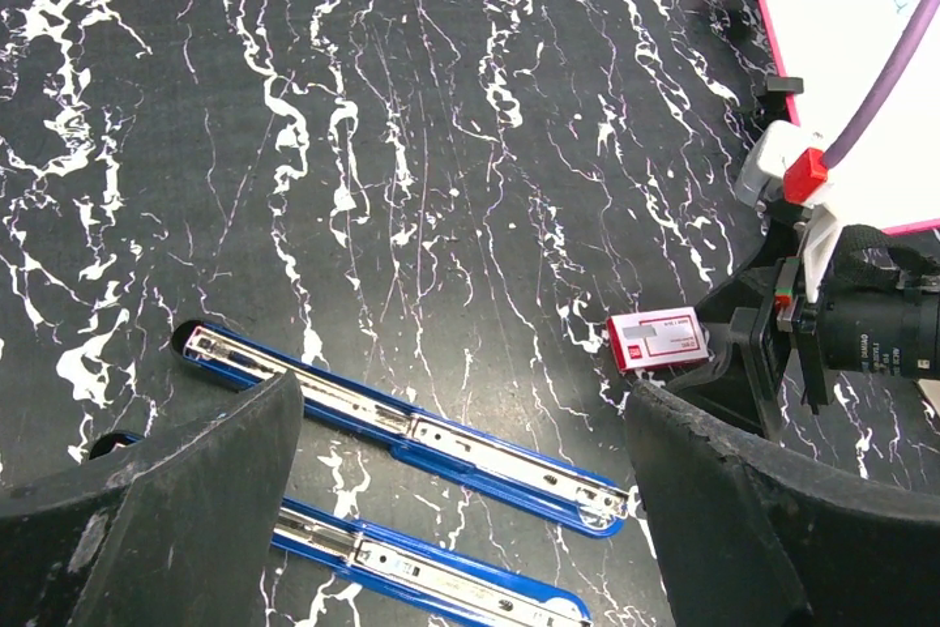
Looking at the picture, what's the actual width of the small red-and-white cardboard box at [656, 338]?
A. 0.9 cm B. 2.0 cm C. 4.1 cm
C. 4.1 cm
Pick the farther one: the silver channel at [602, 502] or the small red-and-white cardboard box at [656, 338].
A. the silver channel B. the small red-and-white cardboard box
B. the small red-and-white cardboard box
